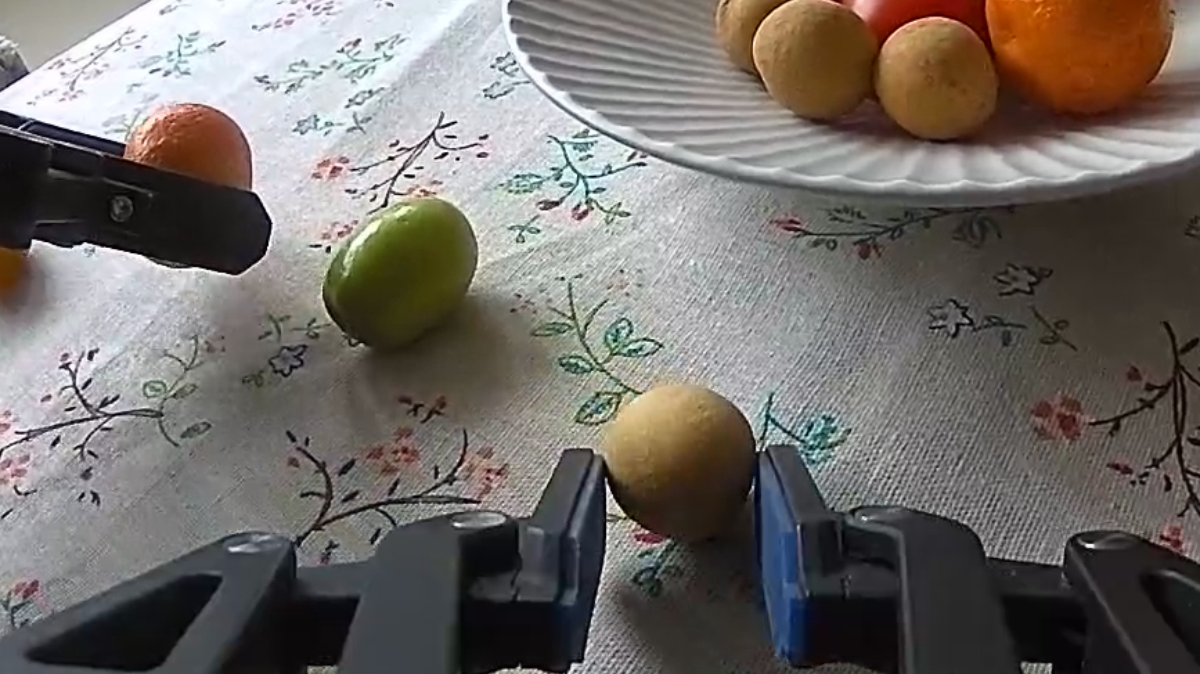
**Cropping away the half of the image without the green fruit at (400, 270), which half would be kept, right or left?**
left

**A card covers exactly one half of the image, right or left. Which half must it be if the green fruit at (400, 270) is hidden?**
left

